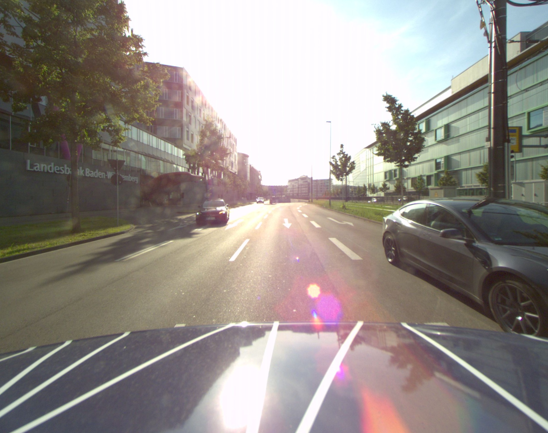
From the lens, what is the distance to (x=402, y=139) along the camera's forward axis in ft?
40.0

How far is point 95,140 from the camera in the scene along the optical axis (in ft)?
37.0

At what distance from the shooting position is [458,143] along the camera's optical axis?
51.7 meters

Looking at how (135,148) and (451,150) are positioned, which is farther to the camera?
(451,150)

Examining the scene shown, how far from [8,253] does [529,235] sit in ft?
42.4

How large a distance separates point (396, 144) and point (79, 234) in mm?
15026

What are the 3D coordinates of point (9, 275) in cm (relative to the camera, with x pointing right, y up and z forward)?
(-621, -136, 604)

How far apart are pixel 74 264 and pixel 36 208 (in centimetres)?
1931

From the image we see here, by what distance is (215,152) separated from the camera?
2850 centimetres

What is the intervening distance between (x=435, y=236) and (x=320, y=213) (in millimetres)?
17838

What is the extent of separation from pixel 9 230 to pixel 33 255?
24.1ft

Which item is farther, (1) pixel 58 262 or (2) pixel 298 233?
(2) pixel 298 233

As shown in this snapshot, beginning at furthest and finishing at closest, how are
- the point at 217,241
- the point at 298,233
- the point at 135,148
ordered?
the point at 135,148 → the point at 298,233 → the point at 217,241

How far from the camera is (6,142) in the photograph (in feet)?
62.2

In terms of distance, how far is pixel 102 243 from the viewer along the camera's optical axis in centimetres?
989

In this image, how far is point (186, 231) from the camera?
42.1 feet

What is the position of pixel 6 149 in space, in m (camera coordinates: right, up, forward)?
(-20.72, 5.20, 19.15)

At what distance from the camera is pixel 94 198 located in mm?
26266

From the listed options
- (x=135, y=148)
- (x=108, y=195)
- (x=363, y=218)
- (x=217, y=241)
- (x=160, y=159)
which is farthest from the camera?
(x=160, y=159)

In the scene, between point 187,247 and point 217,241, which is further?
point 217,241

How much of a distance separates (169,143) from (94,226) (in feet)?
116

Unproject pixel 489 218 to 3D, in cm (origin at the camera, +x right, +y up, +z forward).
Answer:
(306, -3, 350)

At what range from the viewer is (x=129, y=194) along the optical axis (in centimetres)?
3208
